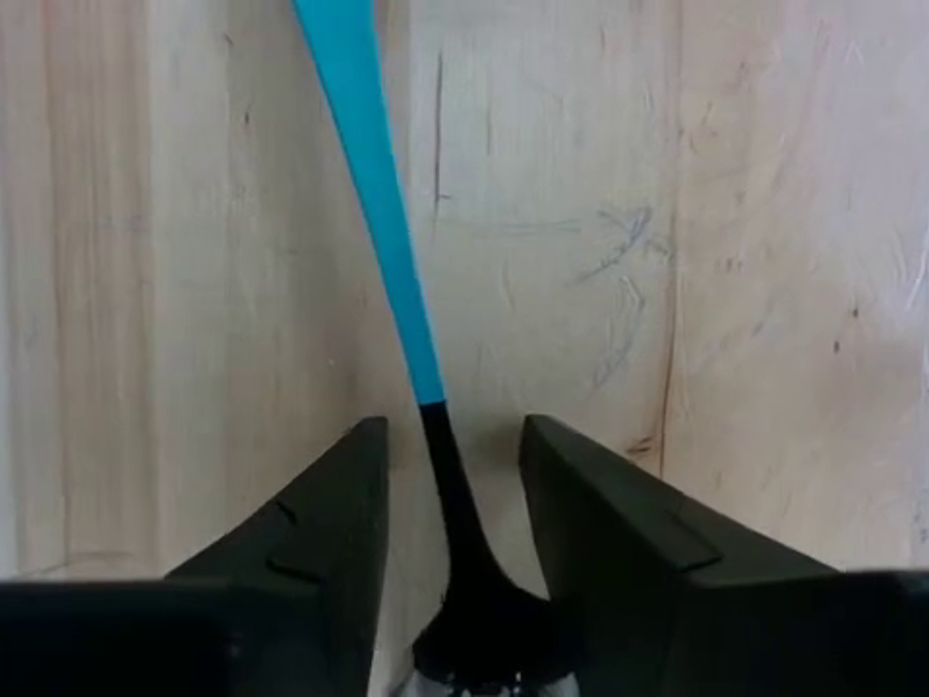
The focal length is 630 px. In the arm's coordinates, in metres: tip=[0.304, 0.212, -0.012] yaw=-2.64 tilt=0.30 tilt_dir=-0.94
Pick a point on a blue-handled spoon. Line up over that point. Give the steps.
Blue-handled spoon: at (370, 194)
Where the gripper would land: (468, 457)
Offset right in the image ~ -0.016 m
Offset up in the image ~ 0.044 m
Image right, in the arm's axes = (cos(yaw), sin(yaw)) = (cos(-2.64), sin(-2.64)) = (-0.877, -0.481)
Image up, in the arm's axes = (-sin(yaw), cos(yaw)) = (0.481, -0.877)
Move = offset right * image right + offset up * image up = -0.016 * (-0.877, -0.481) + 0.044 * (0.481, -0.877) = (0.035, -0.031) m
New position = tip + move = (0.304, 0.212) + (0.035, -0.031) = (0.339, 0.181) m
Length of the move = sqrt(0.035**2 + (-0.031)**2) = 0.047 m
Lined up before moving (within 0.02 m)? 0.047 >= 0.02, so no
